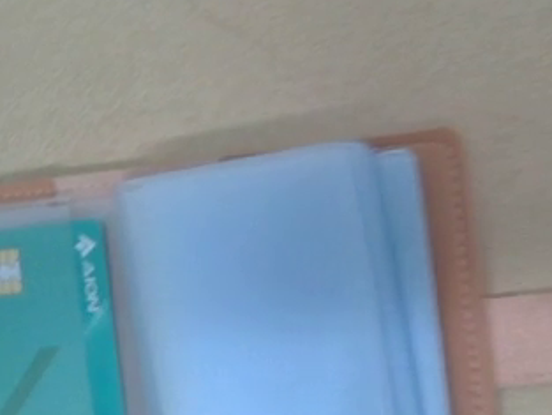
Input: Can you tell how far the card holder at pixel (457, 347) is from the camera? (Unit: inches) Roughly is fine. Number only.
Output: 6
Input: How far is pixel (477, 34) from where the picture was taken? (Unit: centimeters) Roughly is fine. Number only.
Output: 16
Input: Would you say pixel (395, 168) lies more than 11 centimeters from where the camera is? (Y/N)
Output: Y
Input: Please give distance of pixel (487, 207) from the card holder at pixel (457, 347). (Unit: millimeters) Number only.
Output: 34
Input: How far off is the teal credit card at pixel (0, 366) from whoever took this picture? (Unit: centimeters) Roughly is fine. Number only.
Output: 18
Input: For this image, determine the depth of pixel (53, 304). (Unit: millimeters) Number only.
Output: 174
